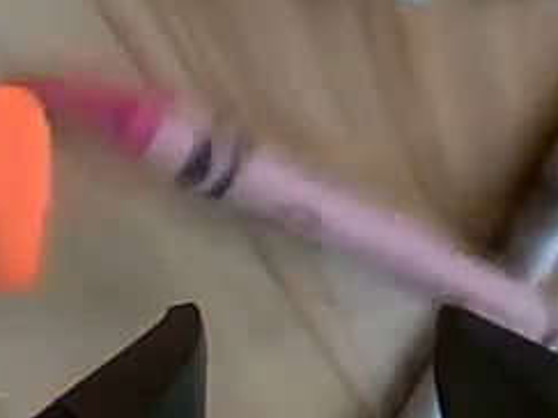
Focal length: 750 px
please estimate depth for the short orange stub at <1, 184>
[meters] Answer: Maybe 0.089 meters.
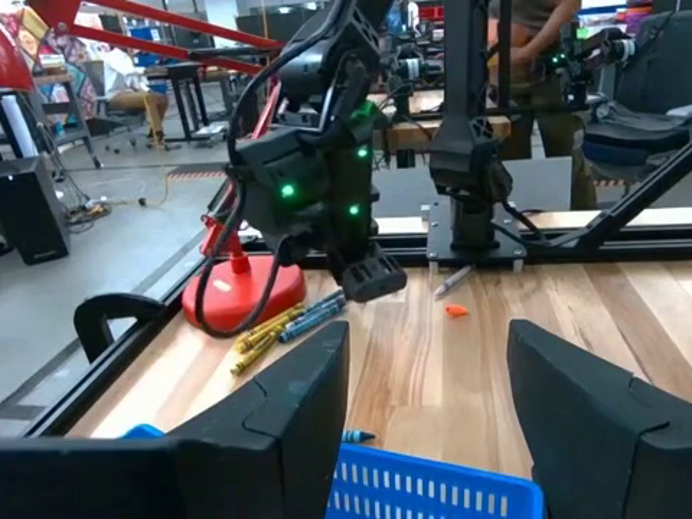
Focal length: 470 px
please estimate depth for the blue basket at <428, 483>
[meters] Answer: Maybe 0.272 meters.
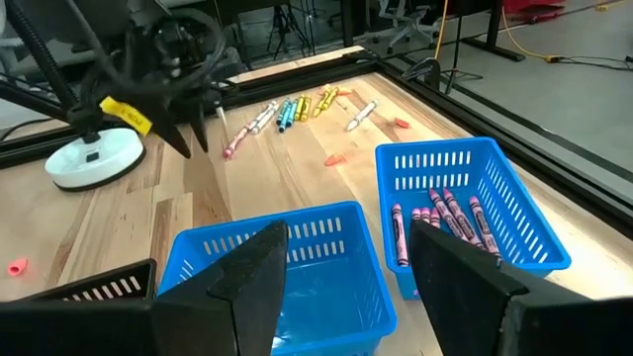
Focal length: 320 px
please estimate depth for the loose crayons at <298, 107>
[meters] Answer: Maybe 0.537 meters.
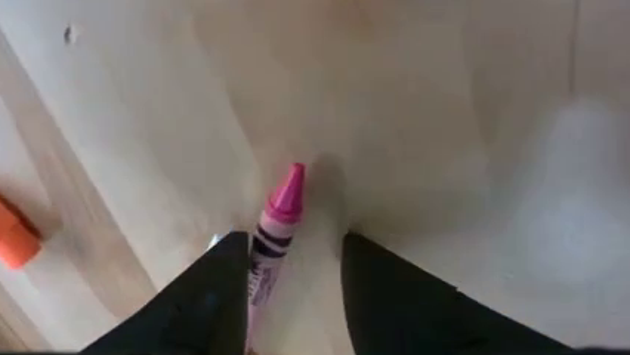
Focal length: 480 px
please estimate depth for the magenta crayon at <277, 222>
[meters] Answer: Maybe 0.102 meters.
